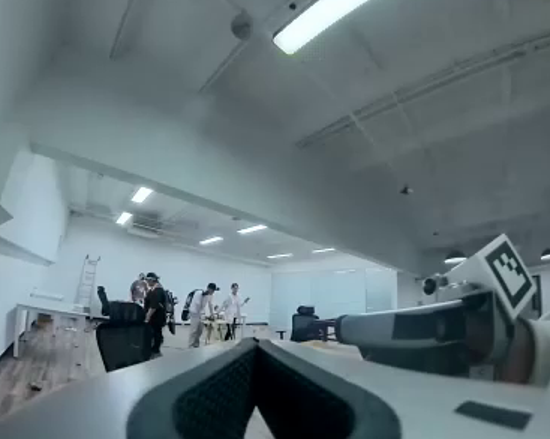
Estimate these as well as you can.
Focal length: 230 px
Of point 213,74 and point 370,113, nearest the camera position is point 213,74.
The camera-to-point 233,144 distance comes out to 2.44m.
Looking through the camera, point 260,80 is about 2.26m away.
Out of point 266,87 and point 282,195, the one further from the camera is point 282,195.
